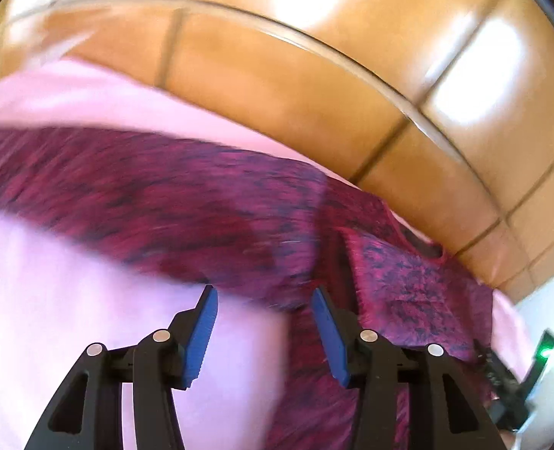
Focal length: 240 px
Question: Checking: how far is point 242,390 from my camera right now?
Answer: 0.119 meters

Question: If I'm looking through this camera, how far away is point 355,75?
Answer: 0.285 meters

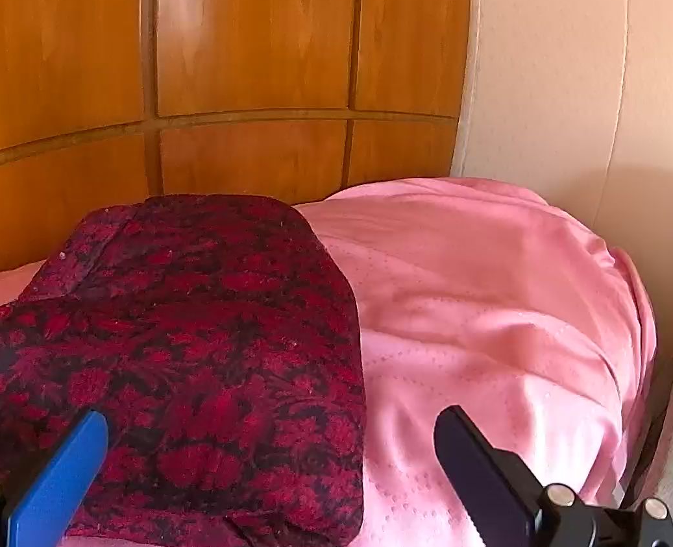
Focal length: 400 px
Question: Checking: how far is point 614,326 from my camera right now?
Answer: 0.422 meters

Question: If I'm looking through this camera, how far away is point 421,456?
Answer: 0.242 meters

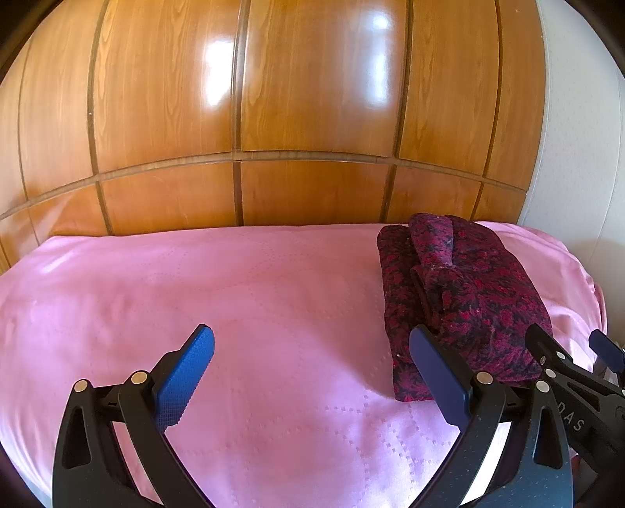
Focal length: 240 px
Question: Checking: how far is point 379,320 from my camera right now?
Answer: 0.288 meters

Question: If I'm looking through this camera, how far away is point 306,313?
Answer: 0.296 meters

